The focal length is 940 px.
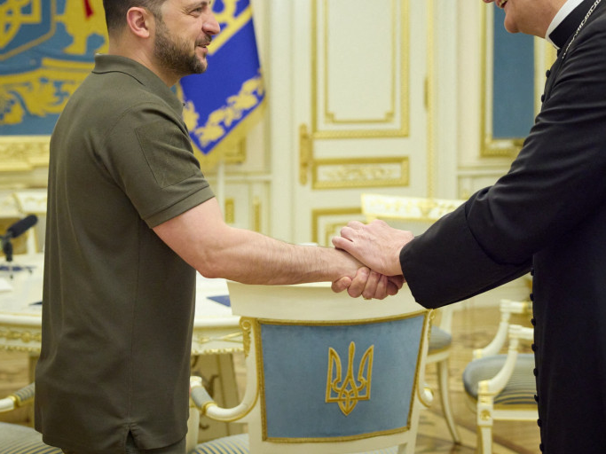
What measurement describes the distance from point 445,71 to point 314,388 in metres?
4.72

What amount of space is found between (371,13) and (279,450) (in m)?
4.65

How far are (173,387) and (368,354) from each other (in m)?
0.64

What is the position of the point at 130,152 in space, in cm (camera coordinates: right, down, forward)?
(-29, -13, 158)

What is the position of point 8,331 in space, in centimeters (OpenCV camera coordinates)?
(-87, 31, 284)

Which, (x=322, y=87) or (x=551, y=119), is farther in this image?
(x=322, y=87)

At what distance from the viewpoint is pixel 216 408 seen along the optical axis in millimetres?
2357

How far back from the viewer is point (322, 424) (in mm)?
2217

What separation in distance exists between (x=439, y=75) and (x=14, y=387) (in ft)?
11.6

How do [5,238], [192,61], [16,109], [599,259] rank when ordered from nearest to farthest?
1. [599,259]
2. [192,61]
3. [5,238]
4. [16,109]

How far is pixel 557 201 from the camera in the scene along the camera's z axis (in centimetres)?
145

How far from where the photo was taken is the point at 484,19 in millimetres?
6507

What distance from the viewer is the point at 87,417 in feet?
5.41

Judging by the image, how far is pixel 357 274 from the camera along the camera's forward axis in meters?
1.97

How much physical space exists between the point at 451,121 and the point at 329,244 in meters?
1.32

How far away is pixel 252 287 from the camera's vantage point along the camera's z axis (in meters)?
2.14

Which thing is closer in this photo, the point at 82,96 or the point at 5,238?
the point at 82,96

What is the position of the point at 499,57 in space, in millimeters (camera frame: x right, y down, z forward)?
(1416, -1221, 6630)

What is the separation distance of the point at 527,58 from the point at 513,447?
3.61m

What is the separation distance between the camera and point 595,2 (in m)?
1.58

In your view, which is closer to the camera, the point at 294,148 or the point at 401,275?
the point at 401,275

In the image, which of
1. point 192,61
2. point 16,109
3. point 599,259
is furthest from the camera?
point 16,109

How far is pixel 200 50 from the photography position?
1786 millimetres
